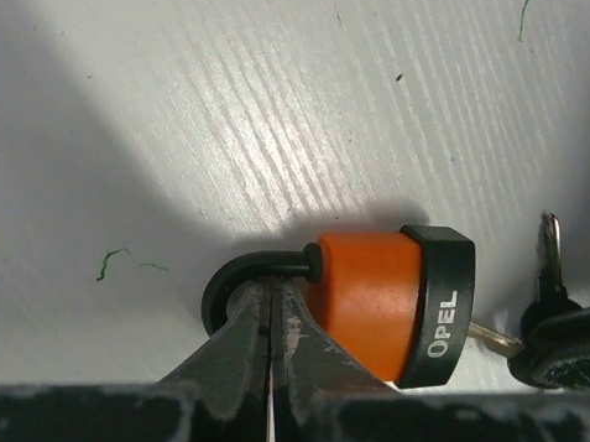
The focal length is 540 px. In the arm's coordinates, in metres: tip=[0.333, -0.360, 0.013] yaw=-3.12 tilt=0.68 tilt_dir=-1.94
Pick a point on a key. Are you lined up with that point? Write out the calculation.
Key: at (553, 305)
Spot straight below the gripper: (270, 285)
Gap right in the image: about 0.101 m
Gap up in the image: about -0.018 m
Image right, in the arm's axes = (cos(yaw), sin(yaw)) = (cos(-3.12), sin(-3.12)) = (-1.000, -0.022)
Image up, in the arm's axes = (-sin(yaw), cos(yaw)) = (0.022, -1.000)
Move = gap right * image right + gap up * image up = 0.101 * (-1.000, -0.022) + (-0.018) * (0.022, -1.000) = (-0.101, 0.016) m
Goal = tip + move = (0.333, -0.360) + (-0.101, 0.016) = (0.232, -0.344) m
Distance to move = sqrt((-0.101)^2 + 0.016^2) = 0.102 m
Lined up (within 0.02 m)? 0.102 >= 0.02, so no
